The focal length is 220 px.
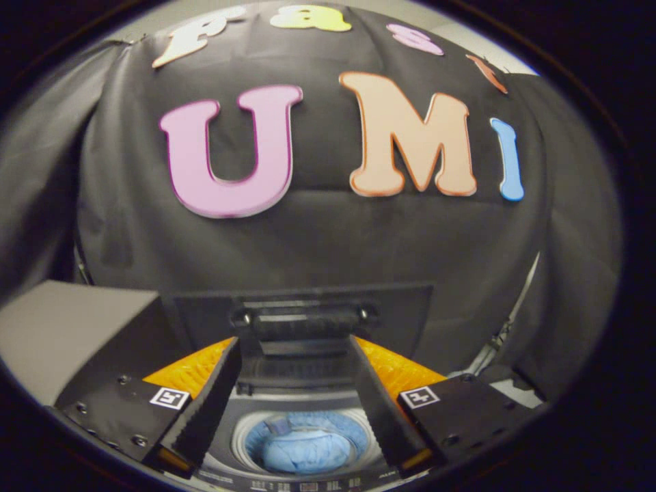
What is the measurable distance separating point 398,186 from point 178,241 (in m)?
0.464

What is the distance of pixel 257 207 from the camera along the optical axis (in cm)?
39.3

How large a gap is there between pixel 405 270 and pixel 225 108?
0.541m

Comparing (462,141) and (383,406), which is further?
(462,141)

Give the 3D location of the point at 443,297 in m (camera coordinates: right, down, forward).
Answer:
(0.317, 0.154, 0.538)

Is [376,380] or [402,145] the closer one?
[376,380]

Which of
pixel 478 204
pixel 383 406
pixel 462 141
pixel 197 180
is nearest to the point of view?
pixel 383 406

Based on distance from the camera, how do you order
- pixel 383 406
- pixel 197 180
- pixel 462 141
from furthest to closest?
pixel 462 141 → pixel 197 180 → pixel 383 406

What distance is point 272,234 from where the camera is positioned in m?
0.420

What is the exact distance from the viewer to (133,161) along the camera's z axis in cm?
31.2

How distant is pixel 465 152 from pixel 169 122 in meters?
0.646

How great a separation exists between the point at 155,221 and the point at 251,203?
225 millimetres

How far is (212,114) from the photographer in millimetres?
313

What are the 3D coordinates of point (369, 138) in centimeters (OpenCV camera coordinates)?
(8.1, -22.5, 36.3)

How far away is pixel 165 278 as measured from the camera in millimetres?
418

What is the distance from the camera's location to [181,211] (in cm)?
37.7

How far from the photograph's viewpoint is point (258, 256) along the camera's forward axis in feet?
1.419

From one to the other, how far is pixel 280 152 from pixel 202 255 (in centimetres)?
28.5

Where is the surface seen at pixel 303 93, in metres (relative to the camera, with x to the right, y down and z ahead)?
(-0.033, -0.329, 0.323)

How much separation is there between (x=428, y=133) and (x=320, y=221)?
12.49 inches

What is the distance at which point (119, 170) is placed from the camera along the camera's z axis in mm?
300

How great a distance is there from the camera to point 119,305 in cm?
18.4
